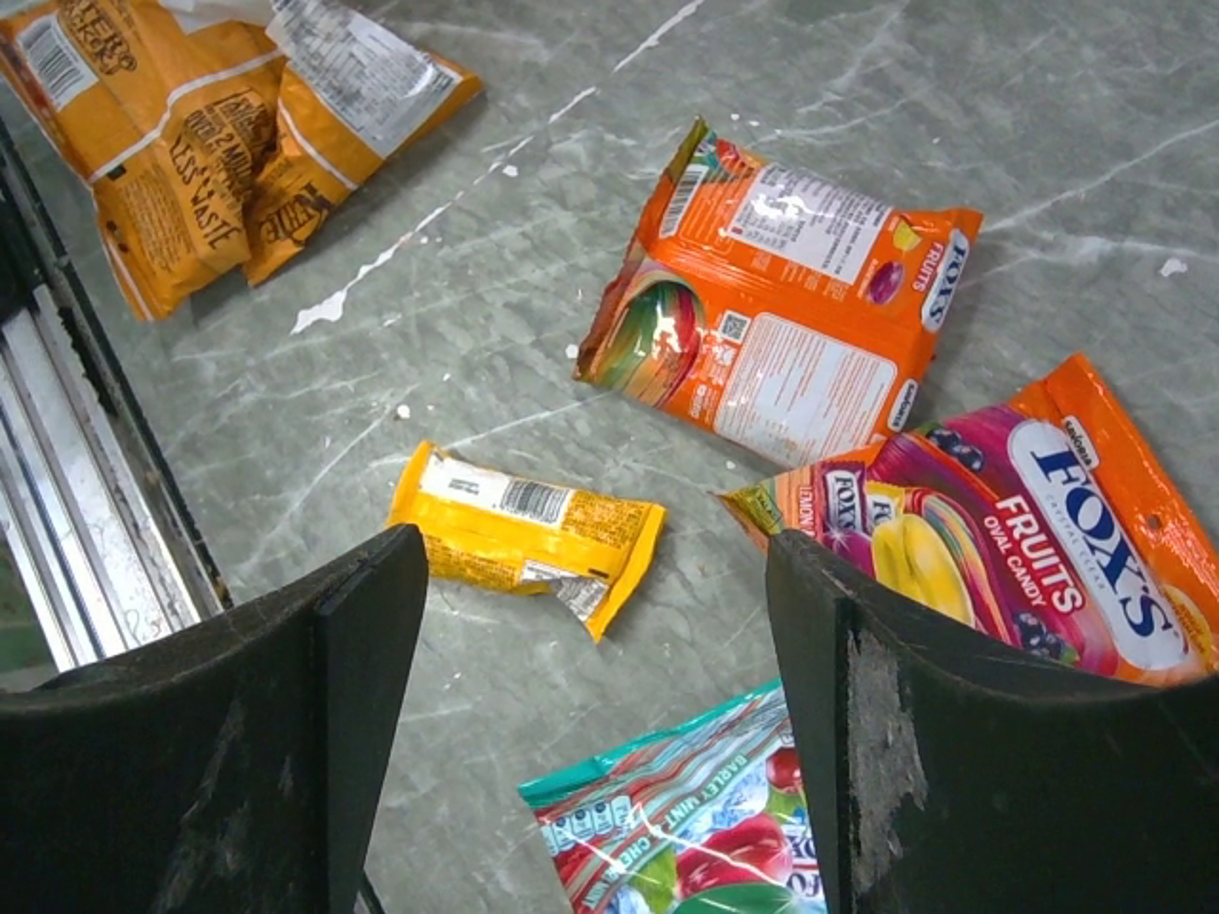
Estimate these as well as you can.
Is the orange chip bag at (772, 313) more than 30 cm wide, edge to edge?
no
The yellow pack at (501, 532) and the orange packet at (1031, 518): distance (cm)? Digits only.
21.7
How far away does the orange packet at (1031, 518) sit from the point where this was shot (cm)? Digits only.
27.6
